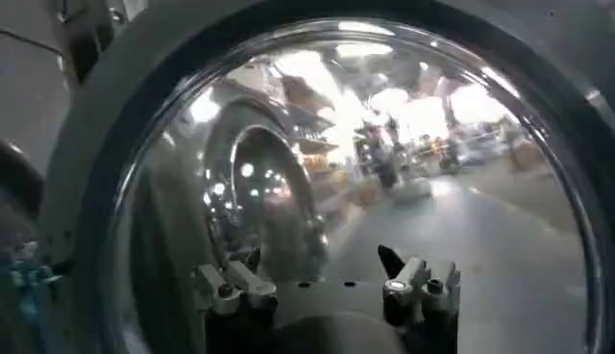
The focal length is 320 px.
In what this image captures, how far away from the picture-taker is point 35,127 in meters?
0.329

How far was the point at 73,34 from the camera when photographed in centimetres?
40.3

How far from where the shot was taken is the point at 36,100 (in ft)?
1.103

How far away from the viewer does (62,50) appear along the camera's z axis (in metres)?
0.381

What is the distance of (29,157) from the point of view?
313 millimetres

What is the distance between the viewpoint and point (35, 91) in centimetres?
33.7

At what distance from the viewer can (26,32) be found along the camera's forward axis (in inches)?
13.56

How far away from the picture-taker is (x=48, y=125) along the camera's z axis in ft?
1.126

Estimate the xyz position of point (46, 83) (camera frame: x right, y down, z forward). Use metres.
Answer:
(-0.289, -0.105, 0.351)

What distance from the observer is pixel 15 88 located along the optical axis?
320 millimetres
